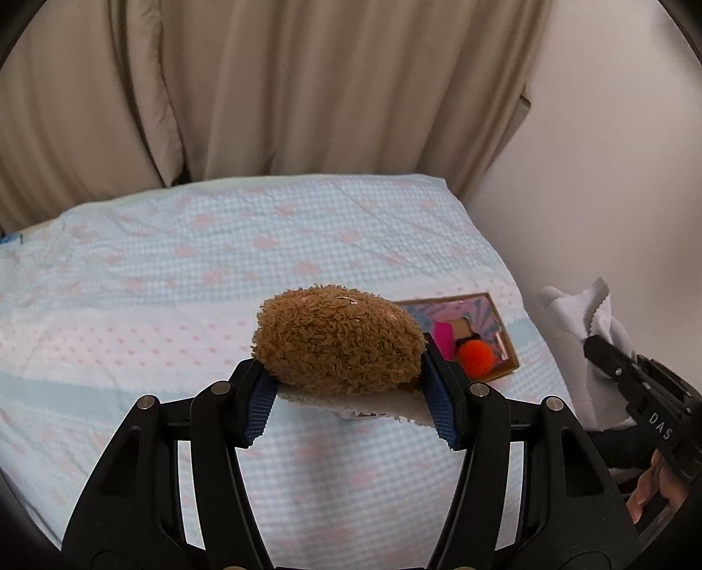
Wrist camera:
Operator: Checking: how far is the point at [134, 311] from my camera right now in centimetres?
Robot: 43.0
Operator: Of the two, the point at [487, 124] and the point at [327, 254], which is closest to the camera?
Robot: point at [327, 254]
Operator: Is a fuzzy brown toy visible? Write 1 for yes and 0 for no.
Robot: 1
